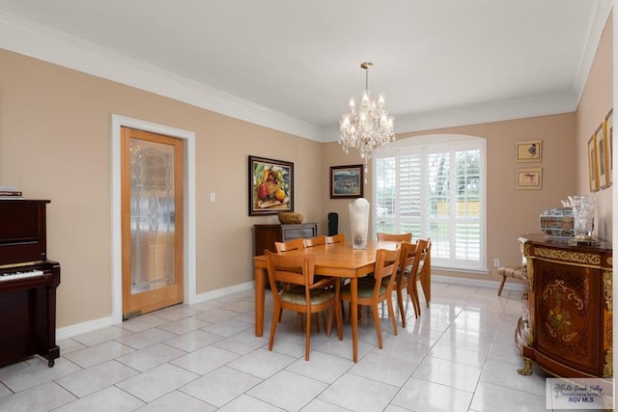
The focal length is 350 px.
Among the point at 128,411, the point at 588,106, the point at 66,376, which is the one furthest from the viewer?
the point at 588,106

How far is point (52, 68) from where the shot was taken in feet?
10.00

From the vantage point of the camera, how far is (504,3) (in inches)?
101

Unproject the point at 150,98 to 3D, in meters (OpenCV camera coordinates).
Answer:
(-1.73, -1.17, 3.79)

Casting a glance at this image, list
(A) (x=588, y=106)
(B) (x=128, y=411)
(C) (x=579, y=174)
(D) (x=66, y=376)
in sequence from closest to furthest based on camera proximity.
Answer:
(B) (x=128, y=411) → (D) (x=66, y=376) → (A) (x=588, y=106) → (C) (x=579, y=174)

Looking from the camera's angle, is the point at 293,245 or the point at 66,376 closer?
the point at 66,376

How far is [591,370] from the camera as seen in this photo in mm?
2018

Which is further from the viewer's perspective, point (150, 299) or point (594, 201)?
point (150, 299)

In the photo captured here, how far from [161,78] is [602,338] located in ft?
14.4

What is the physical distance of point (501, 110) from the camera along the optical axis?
16.6ft

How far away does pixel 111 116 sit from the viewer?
136 inches

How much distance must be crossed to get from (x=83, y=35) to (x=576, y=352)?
14.5 ft

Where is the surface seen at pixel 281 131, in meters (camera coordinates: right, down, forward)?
(-0.45, -1.22, 5.71)

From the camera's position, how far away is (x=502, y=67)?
375cm

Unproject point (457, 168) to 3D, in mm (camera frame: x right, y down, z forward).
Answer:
(2298, -584, 5406)

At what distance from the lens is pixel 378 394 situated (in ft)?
7.23

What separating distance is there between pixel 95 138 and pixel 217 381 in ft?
8.25

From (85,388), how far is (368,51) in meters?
3.52

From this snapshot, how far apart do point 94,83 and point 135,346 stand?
2463 millimetres

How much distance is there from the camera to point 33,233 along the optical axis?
101 inches

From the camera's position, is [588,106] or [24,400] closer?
[24,400]

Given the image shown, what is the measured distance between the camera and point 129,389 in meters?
2.27

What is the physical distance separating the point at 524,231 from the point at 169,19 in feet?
16.5
